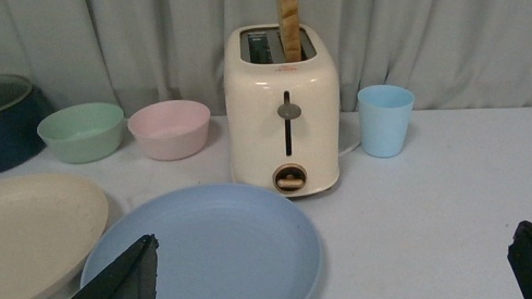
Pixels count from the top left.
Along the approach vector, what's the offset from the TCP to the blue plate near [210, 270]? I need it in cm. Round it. about 23 centimetres
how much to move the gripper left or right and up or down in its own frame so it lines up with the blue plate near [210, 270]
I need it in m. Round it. left by 0.08 metres; down by 0.26 metres
